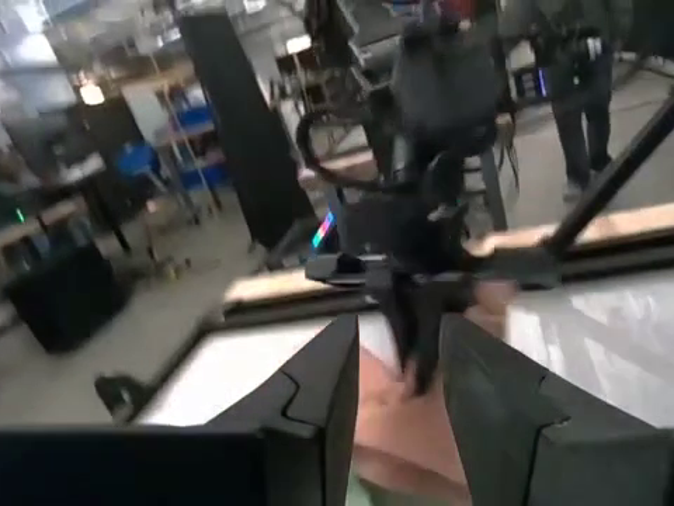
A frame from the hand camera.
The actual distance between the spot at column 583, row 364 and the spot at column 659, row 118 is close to 26.5 cm.
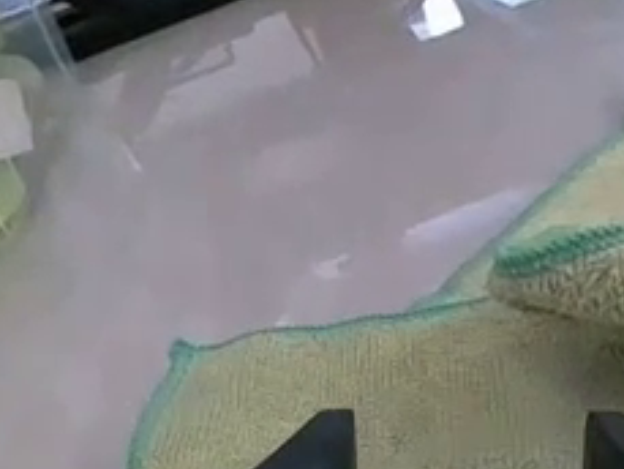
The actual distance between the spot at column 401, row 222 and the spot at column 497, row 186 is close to 3.6 cm.
